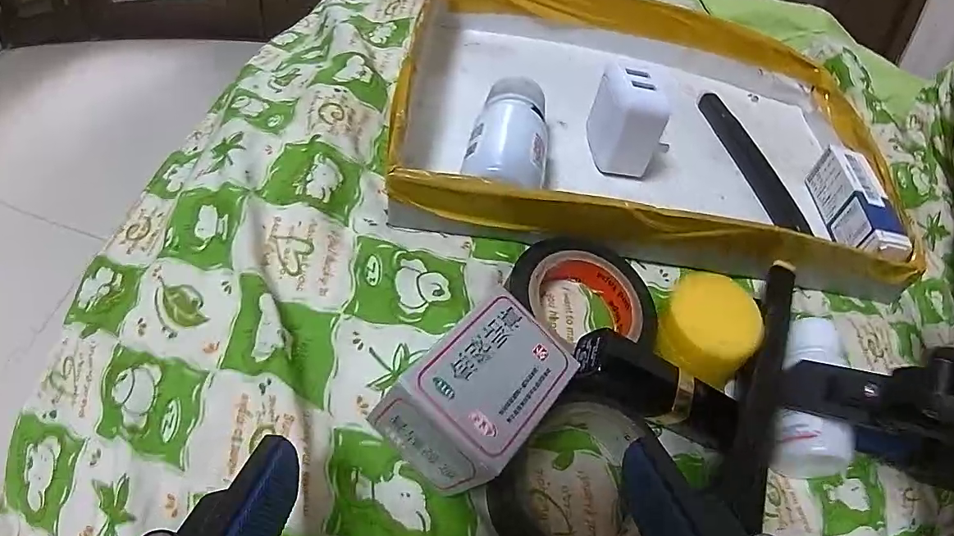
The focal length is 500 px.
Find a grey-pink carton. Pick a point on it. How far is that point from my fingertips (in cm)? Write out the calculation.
Where the fingertips would meet: at (459, 436), depth ≈ 13.1 cm
Grey-pink carton: at (476, 387), depth ≈ 12.5 cm
Ahead = object depth - fingertip depth = 12.5 - 13.1 = -0.6 cm
Right of the fingertips ≈ 0.4 cm
Down from the fingertips ≈ -1.4 cm
Distance = sqrt(ahead^2 + right^2 + down^2) = sqrt((-0.6)^2 + 0.4^2 + (-1.4)^2) = 1.6 cm
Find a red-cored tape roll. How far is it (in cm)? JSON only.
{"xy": [582, 280], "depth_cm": 20.5}
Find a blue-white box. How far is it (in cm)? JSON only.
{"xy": [854, 198], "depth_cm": 21.8}
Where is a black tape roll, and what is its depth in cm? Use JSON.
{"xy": [567, 502], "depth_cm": 15.3}
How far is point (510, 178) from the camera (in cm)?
19.0
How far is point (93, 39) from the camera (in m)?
1.321
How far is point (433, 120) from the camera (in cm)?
24.5
